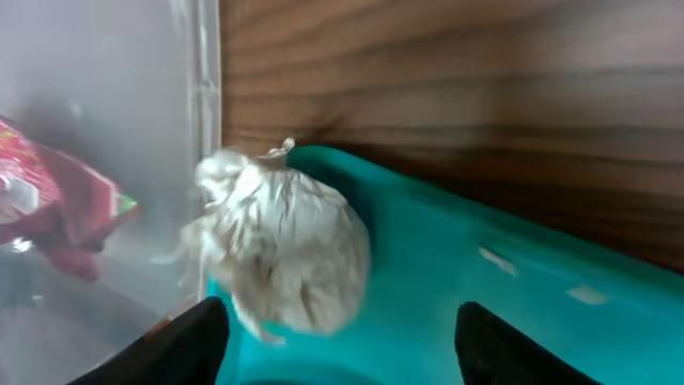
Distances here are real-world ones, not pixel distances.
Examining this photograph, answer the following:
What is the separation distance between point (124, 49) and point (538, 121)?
178mm

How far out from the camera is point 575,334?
0.108 meters

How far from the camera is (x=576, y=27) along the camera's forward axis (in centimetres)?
9.1

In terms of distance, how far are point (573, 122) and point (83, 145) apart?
0.234 meters

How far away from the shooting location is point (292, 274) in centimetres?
10.6

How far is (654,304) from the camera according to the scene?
0.096m

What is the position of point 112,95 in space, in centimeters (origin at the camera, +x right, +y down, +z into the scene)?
(-11.7, -5.0, 17.4)

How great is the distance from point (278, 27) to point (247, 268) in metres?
0.088

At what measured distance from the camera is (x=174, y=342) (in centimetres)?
6.8

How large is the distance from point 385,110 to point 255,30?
0.197ft

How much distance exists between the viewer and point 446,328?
12.7cm

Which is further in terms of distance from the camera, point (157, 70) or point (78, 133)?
point (78, 133)

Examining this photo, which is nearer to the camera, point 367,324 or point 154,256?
point 367,324

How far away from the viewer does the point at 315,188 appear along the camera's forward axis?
0.103 metres

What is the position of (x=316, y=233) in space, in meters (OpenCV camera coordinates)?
(-0.008, 0.012, 0.105)

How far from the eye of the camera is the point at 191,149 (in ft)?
0.527

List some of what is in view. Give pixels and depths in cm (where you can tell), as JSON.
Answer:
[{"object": "clear tub", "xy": [107, 87]}, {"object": "teal tray", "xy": [513, 289], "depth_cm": 11.3}]

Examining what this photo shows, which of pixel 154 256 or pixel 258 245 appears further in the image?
pixel 154 256
